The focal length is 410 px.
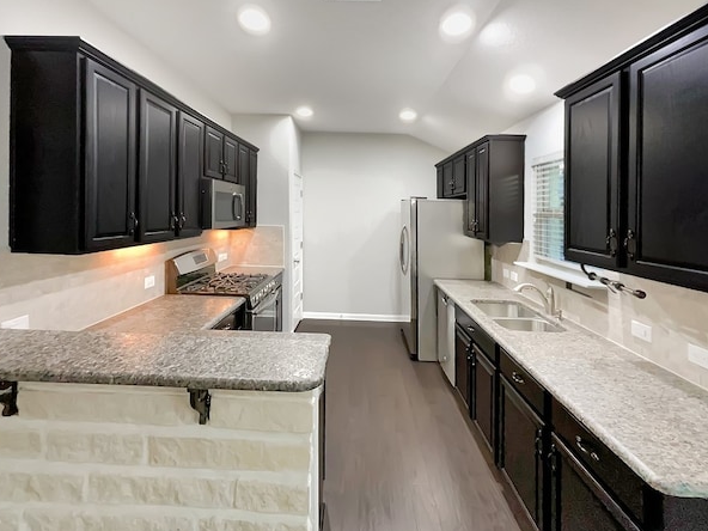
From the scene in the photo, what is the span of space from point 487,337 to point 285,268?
3.00 m

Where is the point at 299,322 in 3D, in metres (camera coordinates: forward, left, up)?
(6.12, 0.81, -0.84)

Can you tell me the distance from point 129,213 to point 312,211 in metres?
4.18

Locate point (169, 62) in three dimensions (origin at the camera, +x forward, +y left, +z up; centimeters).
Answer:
(328, 149, 163)

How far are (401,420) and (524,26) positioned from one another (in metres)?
2.86

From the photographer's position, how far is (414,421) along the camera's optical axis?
3326mm

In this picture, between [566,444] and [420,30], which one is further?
[420,30]

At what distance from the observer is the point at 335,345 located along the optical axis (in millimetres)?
5215

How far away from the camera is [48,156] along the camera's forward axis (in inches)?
69.6

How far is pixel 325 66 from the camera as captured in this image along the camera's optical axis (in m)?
3.49

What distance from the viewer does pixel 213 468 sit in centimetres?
105

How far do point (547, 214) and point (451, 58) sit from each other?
57.8 inches

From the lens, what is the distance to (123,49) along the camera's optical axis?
105 inches

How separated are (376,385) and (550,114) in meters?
2.80

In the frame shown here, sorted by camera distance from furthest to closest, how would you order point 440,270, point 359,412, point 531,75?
1. point 440,270
2. point 359,412
3. point 531,75

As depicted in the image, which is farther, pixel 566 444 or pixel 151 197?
pixel 151 197

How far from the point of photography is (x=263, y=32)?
9.55 feet

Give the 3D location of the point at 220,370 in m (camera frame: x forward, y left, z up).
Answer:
(1.06, 0.34, -0.27)

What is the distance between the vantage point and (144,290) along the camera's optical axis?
9.93 ft

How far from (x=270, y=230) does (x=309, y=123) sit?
63.8 inches

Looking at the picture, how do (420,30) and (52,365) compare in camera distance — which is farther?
(420,30)

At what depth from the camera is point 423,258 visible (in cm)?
463

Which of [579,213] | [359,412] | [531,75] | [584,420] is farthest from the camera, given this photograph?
[359,412]
